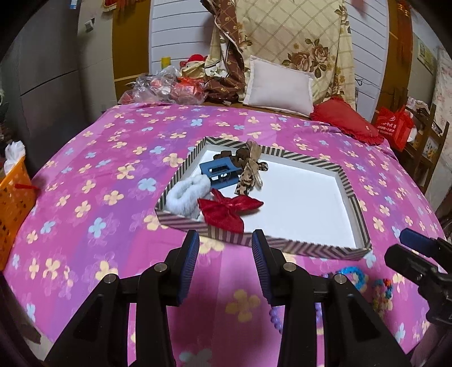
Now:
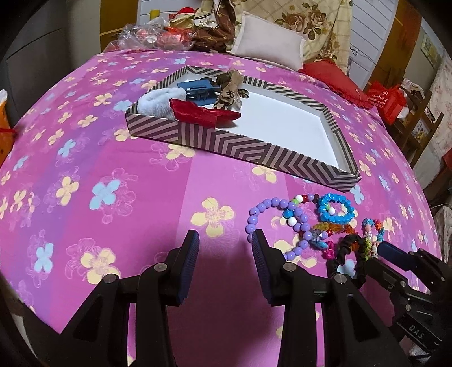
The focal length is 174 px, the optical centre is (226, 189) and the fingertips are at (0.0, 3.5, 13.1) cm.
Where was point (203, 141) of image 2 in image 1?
[232, 237]
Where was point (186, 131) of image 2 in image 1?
[215, 231]
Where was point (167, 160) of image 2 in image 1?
[200, 255]
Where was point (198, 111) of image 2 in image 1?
[225, 212]
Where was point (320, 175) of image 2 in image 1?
[335, 254]
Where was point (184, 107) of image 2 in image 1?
[212, 210]
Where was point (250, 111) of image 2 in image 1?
[270, 188]
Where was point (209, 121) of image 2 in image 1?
[237, 230]
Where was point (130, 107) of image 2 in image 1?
[158, 200]
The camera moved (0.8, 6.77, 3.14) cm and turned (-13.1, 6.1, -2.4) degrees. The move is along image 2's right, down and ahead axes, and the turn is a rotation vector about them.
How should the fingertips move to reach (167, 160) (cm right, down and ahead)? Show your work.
In image 1: (200, 255)
Lens distortion: too large to triangulate
Depth by eye ≈ 19.4 cm
Right of the camera ≈ -6.8 cm
Down from the camera ≈ -3.5 cm
From the fingertips = (right, down, depth) - fingertips = (-6.8, -3.5, 19.4) - (0.0, 3.5, 13.1) = (-6.8, -7.0, 6.3) cm
If I closed now, would that point be between the fingertips? no
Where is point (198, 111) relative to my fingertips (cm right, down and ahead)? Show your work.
In image 1: (225, 212)
Lens distortion: too large to triangulate
Depth by eye ≈ 17.3 cm
Right of the camera ≈ -3.0 cm
Down from the camera ≈ -8.4 cm
From the fingertips = (right, down, depth) - fingertips = (-3.0, -8.4, 17.3) - (0.0, 3.5, 13.1) = (-3.0, -11.9, 4.2) cm
If I closed now, would that point be between the fingertips? no
